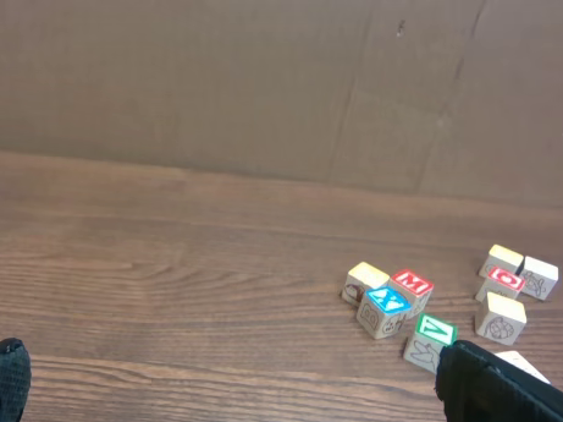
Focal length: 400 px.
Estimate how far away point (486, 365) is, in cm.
7.7
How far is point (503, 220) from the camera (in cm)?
57.9
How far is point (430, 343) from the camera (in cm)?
30.8
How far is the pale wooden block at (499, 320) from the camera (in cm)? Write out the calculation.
Real size: about 3.9 cm
Endpoints: (492, 338), (508, 299)
Size in the image = sqrt((508 - 492)^2 + (338 - 299)^2) = 42 px
Depth = focal length * real size / size in the image = 400 * 3.9 / 42 = 37.1 cm
